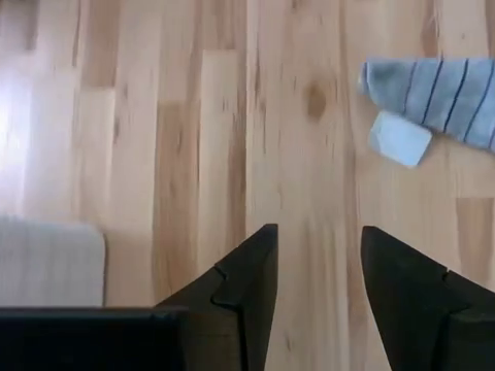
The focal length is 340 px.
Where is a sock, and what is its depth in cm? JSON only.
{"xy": [469, 97], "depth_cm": 28.5}
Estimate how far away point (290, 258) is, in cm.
29.6
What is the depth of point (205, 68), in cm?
32.7
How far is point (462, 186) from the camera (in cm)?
29.2
